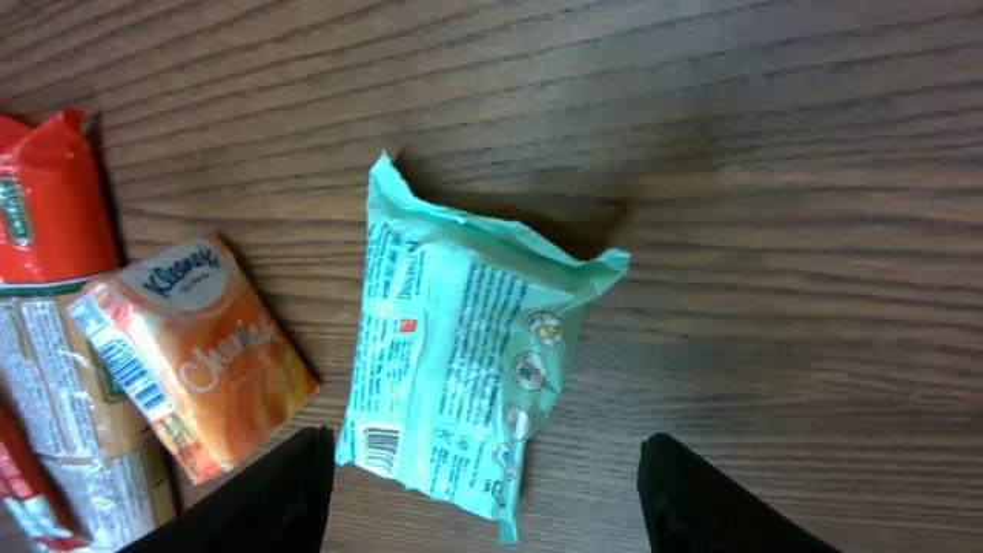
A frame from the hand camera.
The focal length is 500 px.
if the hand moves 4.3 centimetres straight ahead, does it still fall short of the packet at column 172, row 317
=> yes
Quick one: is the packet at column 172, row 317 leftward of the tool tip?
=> yes
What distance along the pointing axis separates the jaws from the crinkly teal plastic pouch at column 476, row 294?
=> ~0.057 metres
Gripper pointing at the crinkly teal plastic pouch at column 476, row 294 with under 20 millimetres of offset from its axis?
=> yes
